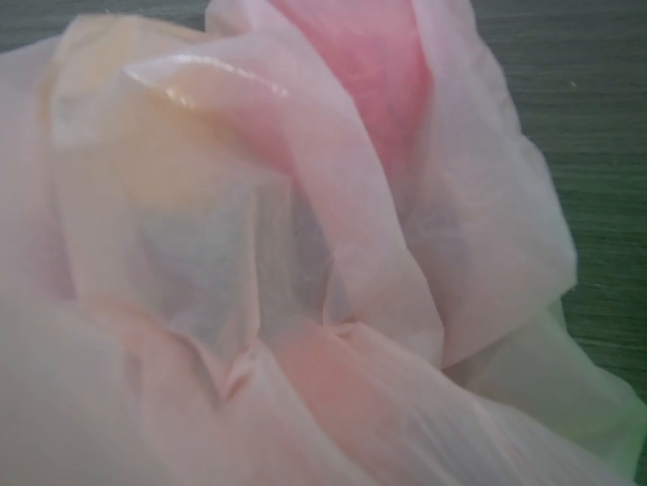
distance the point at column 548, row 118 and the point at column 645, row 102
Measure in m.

about 0.037 meters

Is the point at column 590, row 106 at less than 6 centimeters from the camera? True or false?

false

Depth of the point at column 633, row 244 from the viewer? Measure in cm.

about 11.2 centimeters

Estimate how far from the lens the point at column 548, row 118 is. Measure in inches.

about 4.7 inches

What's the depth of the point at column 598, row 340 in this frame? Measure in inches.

about 4.5 inches

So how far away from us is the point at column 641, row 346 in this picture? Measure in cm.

about 11.0 centimeters

